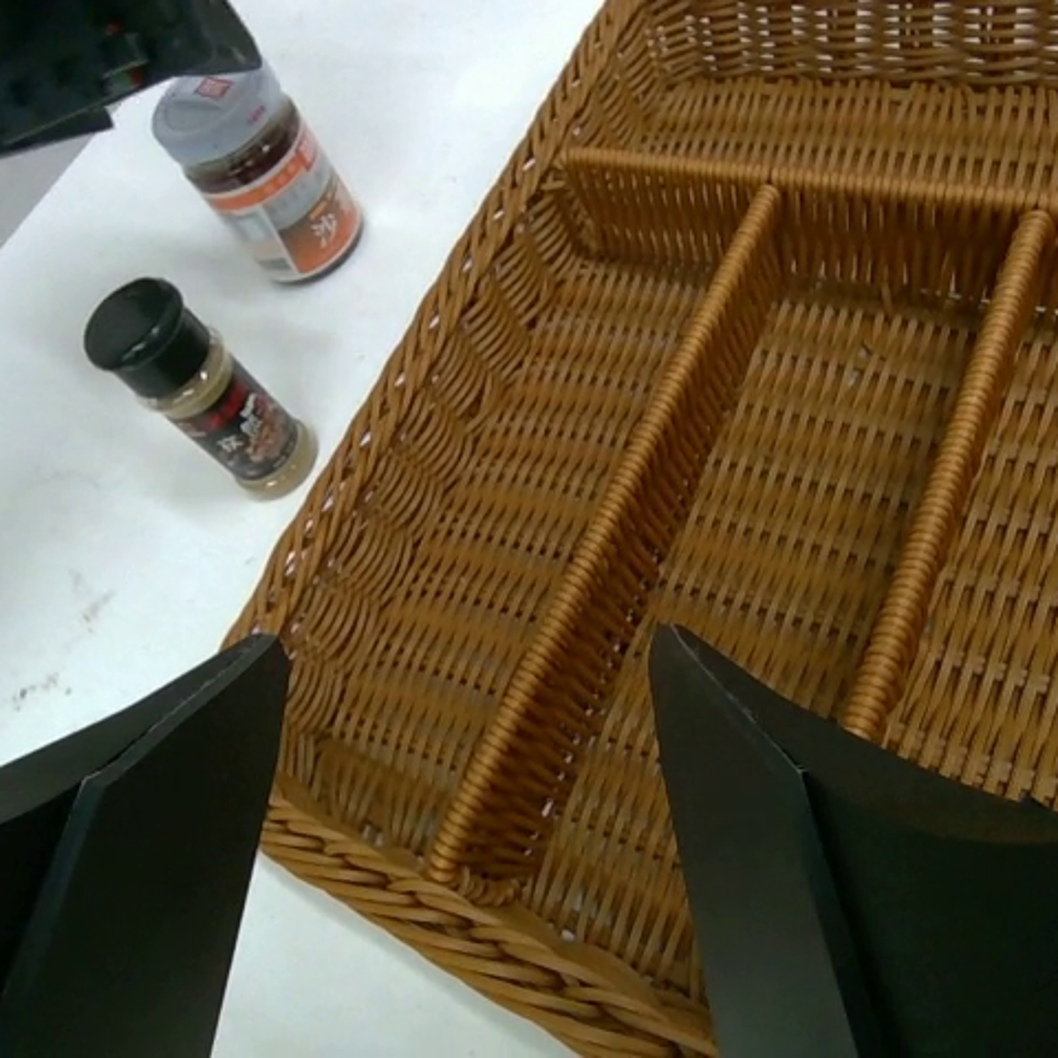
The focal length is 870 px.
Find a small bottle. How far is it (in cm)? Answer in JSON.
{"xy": [146, 340], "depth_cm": 30.9}
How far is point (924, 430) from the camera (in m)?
0.29
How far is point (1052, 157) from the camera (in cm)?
32.3
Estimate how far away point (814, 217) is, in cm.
30.1
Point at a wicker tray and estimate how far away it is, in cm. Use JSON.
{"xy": [796, 362], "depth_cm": 32.2}
